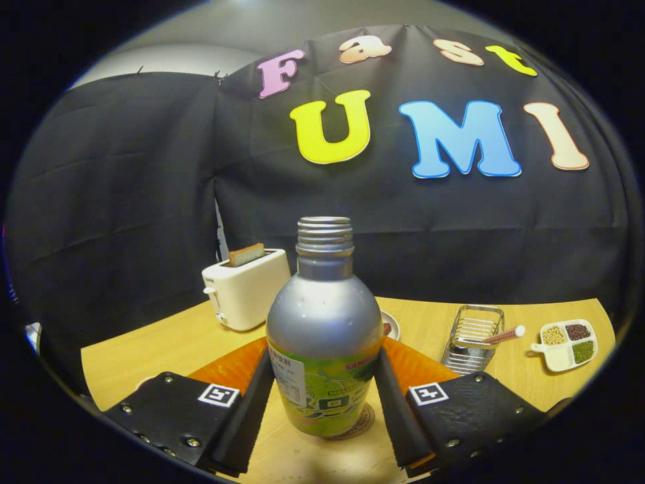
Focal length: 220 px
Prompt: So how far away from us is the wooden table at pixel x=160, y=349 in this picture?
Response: 35.7 centimetres.

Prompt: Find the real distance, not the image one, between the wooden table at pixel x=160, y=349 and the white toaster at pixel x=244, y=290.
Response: 29.3 centimetres.

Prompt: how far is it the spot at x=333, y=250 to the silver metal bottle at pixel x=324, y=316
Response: 3.3 centimetres.

